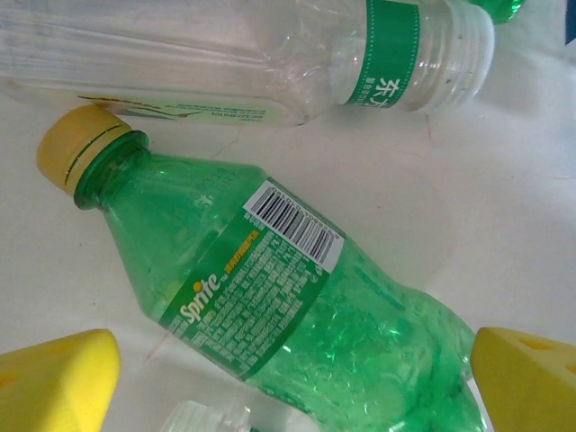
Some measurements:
Down or up — which way should the gripper shift in the frame to approach the yellow cap at (76, 144)?
Up

which direction does the yellow cap at (76, 144) need to be dragged to reach the green Sprite bottle, right or left?
Right

Along the gripper's pointing axis, does a displacement of 0.08 meters bring the fingertips beyond the plane level with the yellow cap at (76, 144)? Answer yes or no.
Yes

